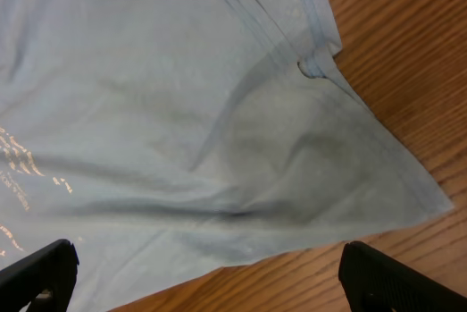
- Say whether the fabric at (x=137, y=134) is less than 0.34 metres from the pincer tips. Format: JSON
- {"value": true}
